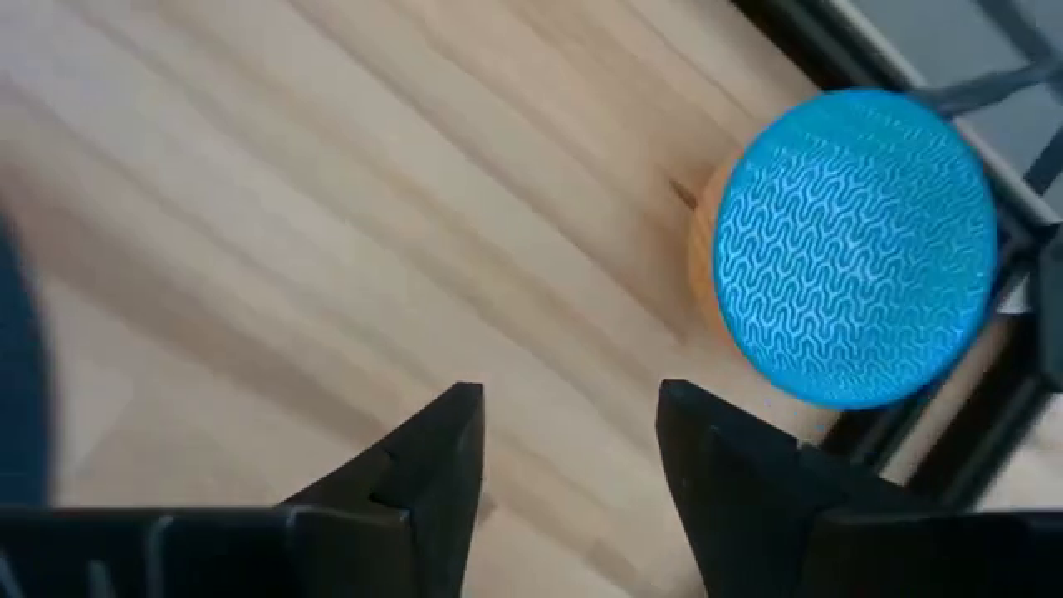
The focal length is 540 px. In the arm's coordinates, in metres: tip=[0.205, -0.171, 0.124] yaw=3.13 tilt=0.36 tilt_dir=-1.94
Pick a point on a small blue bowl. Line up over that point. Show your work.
Small blue bowl: pixel (856, 249)
Going straight down, the gripper lands at: (510, 336)
Gap right in the image ≈ 0.125 m
Gap up in the image ≈ 0.036 m
Image right, in the arm's axes = (cos(yaw), sin(yaw)) = (cos(3.13), sin(3.13)) = (-1.000, 0.012)
Image up, in the arm's axes = (-sin(yaw), cos(yaw)) = (-0.012, -1.000)
Move = gap right × image right + gap up × image up = 0.125 × (-1.000, 0.012) + 0.036 × (-0.012, -1.000) = (-0.125, -0.034) m
New position = tip + move = (0.205, -0.171) + (-0.125, -0.034) = (0.080, -0.205) m
Distance to move = √((-0.125)² + (-0.034)²) = 0.130 m
Lined up to begin with (within 0.02 m)? 0.130 ≥ 0.02, so no
